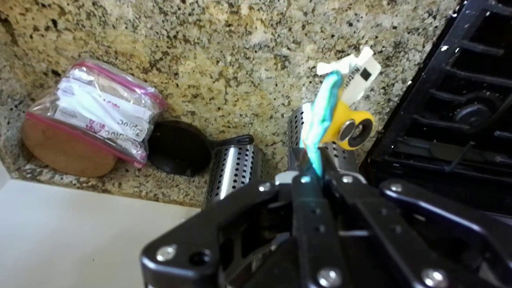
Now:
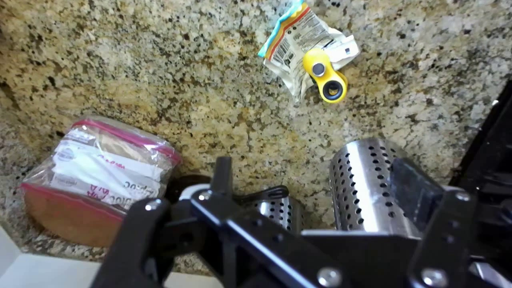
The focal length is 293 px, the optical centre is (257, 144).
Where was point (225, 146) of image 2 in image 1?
[205, 97]
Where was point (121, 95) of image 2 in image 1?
[119, 43]
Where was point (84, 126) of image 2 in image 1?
[83, 67]
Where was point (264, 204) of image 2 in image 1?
[232, 149]
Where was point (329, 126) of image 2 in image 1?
[290, 89]
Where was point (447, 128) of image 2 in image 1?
[376, 99]
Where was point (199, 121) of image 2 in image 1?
[186, 74]
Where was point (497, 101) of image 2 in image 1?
[410, 81]
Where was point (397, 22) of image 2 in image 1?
[347, 13]
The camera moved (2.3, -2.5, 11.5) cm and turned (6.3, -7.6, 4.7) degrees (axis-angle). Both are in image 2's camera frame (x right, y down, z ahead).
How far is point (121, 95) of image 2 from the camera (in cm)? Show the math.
Match in image 1: (119, 43)
Lens distortion: small
Corrected for the turn = (119, 43) rotated by (-6.3, 7.6, -4.7) degrees = (161, 91)
Disparity in x = 161 - 121 = 40 px
Pixels from centre = 161 - 257 = -96 px
Depth = (focal length · move right - pixels from centre · move ahead) / disparity = (293 · 2.3 - (-96) · 11.5) / 40 = (673.9 - (-1104)) / 40 = 1777.9 / 40 = 44.4 cm
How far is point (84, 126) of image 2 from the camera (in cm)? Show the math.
Match in image 1: (83, 67)
Lens distortion: small
Corrected for the turn = (83, 67) rotated by (-6.3, 7.6, -4.7) degrees = (131, 116)
Disparity in x = 131 - 84 = 47 px
Pixels from centre = 131 - 257 = -126 px
Depth = (focal length · move right - pixels from centre · move ahead) / disparity = (293 · 2.3 - (-126) · 11.5) / 47 = (673.9 - (-1449)) / 47 = 2122.9 / 47 = 45.2 cm
